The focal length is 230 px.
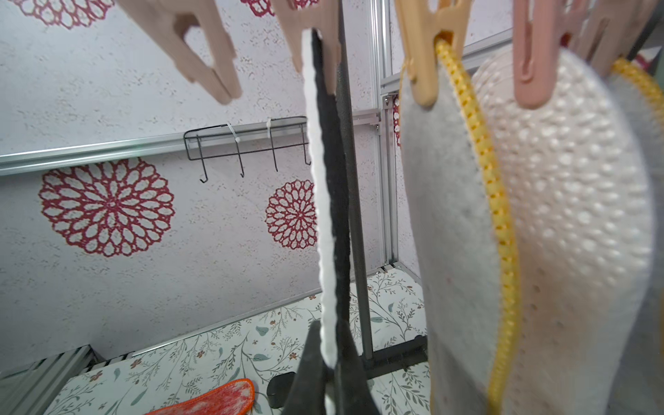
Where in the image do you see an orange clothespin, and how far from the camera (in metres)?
[423, 61], 0.087 metres

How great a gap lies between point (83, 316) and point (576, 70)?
0.772 meters

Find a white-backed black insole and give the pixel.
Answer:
(330,179)

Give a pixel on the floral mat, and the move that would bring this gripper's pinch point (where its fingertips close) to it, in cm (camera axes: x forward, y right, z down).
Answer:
[216,345], offset (36.2, -22.4, 21.2)

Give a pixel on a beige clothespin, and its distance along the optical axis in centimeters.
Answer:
[290, 39], 7.5 centimeters

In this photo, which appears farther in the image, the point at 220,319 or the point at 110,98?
the point at 220,319

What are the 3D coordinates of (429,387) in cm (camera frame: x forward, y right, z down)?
(33.7, 14.6, 25.0)

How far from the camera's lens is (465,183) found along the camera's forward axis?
0.287ft

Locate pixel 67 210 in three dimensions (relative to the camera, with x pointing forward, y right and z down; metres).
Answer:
(0.439, -0.497, 0.014)

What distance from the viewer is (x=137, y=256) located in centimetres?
49.4

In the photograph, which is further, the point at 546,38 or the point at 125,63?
the point at 125,63

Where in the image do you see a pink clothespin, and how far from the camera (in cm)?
(531,64), 7.5 cm

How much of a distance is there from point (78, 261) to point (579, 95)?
714mm

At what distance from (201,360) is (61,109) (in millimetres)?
481

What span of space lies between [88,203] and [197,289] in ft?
0.870

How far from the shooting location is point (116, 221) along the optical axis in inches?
18.40

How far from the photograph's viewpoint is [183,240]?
1.693ft

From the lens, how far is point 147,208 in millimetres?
479

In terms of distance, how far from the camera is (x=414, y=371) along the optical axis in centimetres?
36.2

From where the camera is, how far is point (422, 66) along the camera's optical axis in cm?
8.7

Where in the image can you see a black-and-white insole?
(328,201)

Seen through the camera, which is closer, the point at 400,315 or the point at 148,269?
the point at 400,315

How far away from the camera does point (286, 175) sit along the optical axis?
0.554 meters
